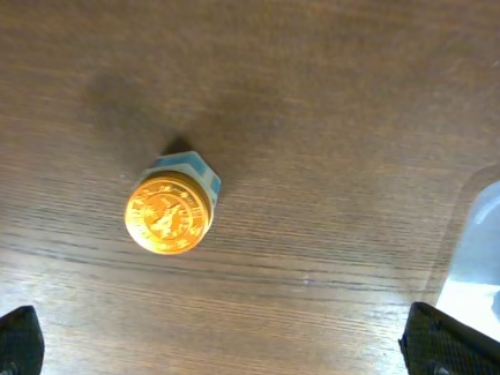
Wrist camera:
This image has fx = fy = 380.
gripper lateral delta to the small gold-lidded jar at (170, 210) (mm; positive means left): +25
the small gold-lidded jar at (170, 210) depth (from camera) (mm): 170
